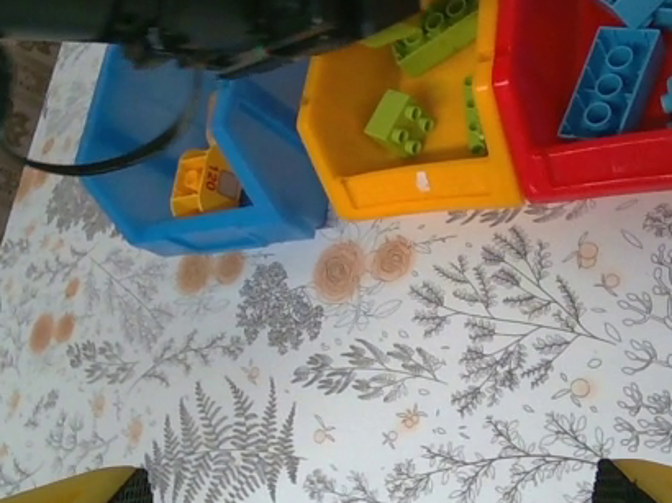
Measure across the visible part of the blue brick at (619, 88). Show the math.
True size ≈ 3.6 cm
Endpoints: (582, 74), (648, 99)
Size in pixels = √((648 - 582)² + (99 - 74)²) = 71 px
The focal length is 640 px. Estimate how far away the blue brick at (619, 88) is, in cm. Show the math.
Depth = focal length × true size / size in pixels = 640 × 3.6 / 71 = 32.5 cm
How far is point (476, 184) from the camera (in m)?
0.335
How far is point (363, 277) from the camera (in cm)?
40.7
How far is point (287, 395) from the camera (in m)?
0.412
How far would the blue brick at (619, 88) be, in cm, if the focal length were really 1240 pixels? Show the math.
Depth = focal length × true size / size in pixels = 1240 × 3.6 / 71 = 62.9 cm
